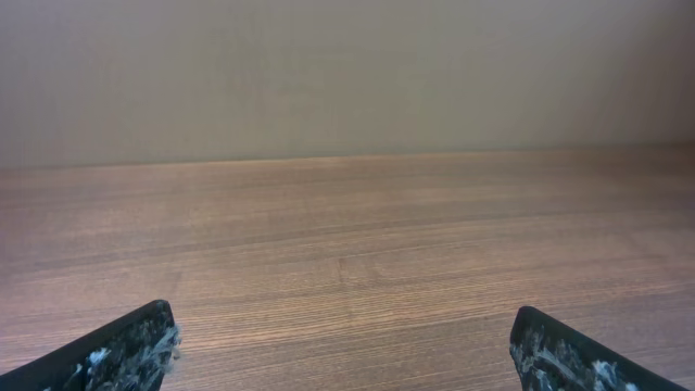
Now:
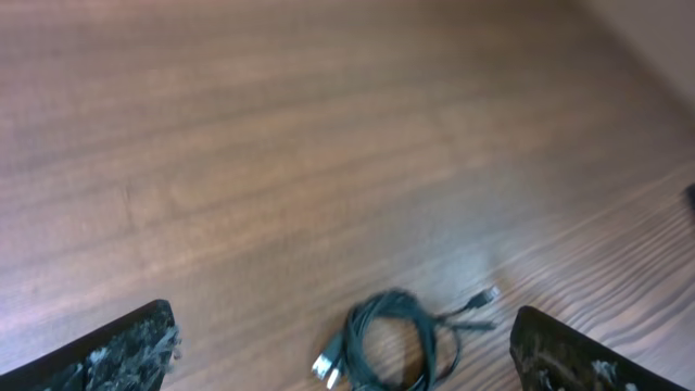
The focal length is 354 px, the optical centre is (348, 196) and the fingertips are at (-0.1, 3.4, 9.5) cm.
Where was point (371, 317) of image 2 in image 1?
out of view
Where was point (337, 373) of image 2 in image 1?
out of view
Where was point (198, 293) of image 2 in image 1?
[400, 350]
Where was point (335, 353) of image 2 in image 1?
out of view
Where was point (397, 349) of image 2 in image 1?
out of view
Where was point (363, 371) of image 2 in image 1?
out of view
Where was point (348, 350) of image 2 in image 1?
out of view
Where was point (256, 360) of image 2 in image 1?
out of view
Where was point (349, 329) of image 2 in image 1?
out of view
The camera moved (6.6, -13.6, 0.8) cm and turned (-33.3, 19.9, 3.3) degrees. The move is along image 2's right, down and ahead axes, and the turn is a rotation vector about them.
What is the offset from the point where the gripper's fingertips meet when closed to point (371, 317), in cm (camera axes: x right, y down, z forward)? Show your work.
In image 1: out of view, so can't triangulate
Depth ≈ 31.8 cm
Right of the camera = (x - centre x) * depth / focal length = (371 - 348) * 31.8 / 354 = 2.1 cm
Down from the camera = (y - centre y) * depth / focal length = (317 - 196) * 31.8 / 354 = 10.9 cm
From the fingertips = (right, down, depth) - fingertips = (2.1, 10.9, 31.8) - (-0.1, 3.4, 9.5) = (2.2, 7.5, 22.3) cm
Between the fingers? no
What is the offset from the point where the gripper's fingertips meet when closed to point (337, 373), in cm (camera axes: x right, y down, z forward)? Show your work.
In image 1: out of view, so can't triangulate
Depth ≈ 29.5 cm
Right of the camera ≈ -0.9 cm
Down from the camera ≈ 14.9 cm
From the fingertips = (right, down, depth) - fingertips = (-0.9, 14.9, 29.5) - (-0.1, 3.4, 9.5) = (-0.8, 11.5, 20.0) cm
Between the fingers? no
